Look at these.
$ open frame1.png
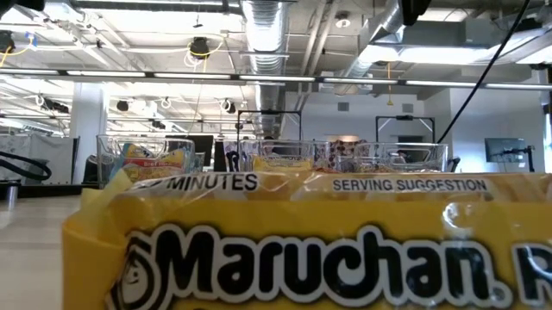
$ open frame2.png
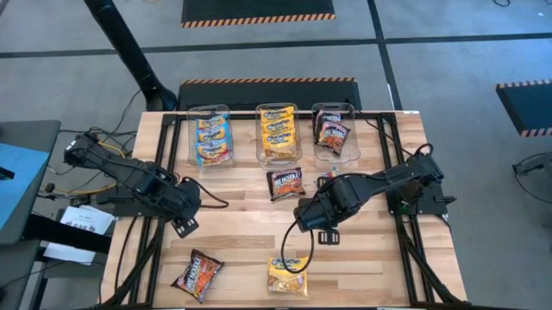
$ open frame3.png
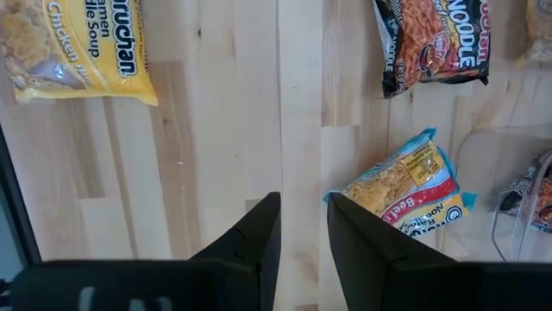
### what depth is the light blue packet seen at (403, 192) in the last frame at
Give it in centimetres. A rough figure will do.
28 cm

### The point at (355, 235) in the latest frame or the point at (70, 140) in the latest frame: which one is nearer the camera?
the point at (355, 235) in the latest frame

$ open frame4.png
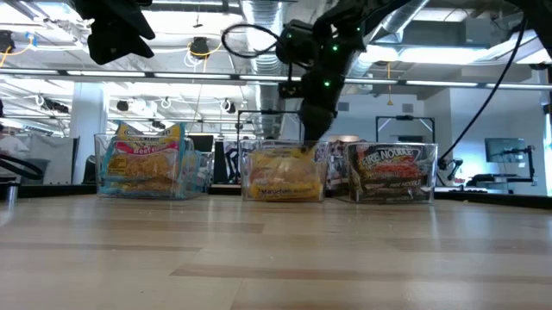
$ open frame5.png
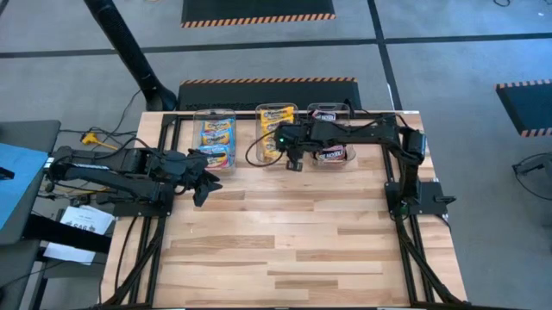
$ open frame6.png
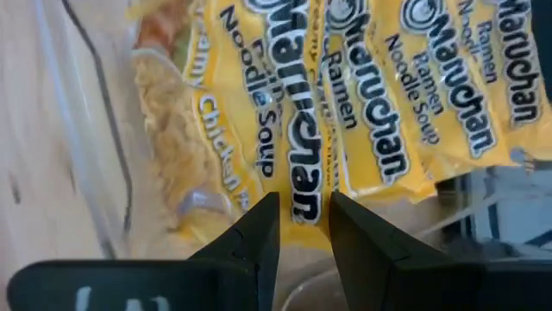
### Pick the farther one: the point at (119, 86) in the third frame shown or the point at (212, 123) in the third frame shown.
the point at (212, 123) in the third frame shown

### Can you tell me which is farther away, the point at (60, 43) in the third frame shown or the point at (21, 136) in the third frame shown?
the point at (21, 136) in the third frame shown

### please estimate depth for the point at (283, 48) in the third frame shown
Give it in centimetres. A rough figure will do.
28 cm

